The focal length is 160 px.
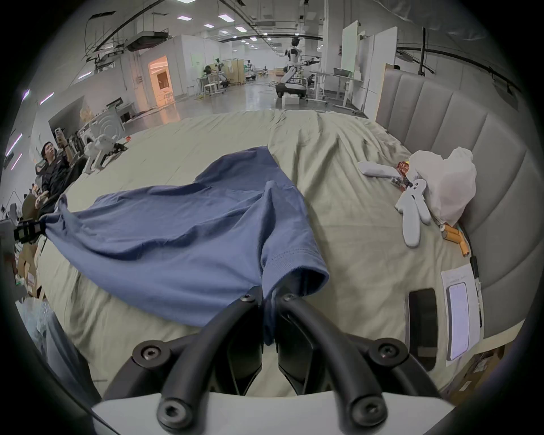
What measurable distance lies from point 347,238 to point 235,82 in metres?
7.178

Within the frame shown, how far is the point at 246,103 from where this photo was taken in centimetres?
291.6

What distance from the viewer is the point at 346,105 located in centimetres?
277.7

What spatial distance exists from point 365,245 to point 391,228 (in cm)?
8.4

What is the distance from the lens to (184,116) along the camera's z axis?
282.9cm

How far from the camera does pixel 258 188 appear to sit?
0.322 m

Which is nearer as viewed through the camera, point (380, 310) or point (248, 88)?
point (380, 310)

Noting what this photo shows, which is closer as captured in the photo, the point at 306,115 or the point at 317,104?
the point at 306,115

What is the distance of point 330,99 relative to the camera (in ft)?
10.288

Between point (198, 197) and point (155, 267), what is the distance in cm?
16.6

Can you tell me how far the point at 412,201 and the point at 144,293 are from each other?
534 millimetres

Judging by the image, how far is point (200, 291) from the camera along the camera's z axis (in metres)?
0.194

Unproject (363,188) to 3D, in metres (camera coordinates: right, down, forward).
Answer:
(0.218, -0.071, 0.340)

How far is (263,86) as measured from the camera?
13.617 feet

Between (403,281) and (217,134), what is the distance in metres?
0.709

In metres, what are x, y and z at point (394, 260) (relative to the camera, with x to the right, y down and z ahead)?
(0.219, 0.076, 0.228)

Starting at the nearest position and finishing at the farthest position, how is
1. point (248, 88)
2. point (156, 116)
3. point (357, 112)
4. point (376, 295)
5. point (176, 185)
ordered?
point (376, 295) → point (176, 185) → point (357, 112) → point (156, 116) → point (248, 88)

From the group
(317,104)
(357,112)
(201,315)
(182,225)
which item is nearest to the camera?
(201,315)

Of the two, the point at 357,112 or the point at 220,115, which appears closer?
the point at 220,115

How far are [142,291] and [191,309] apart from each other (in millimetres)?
90

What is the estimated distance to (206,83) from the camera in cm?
412.9

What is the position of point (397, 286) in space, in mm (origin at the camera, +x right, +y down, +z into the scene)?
(207, 114, 199)

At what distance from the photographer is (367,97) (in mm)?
2060
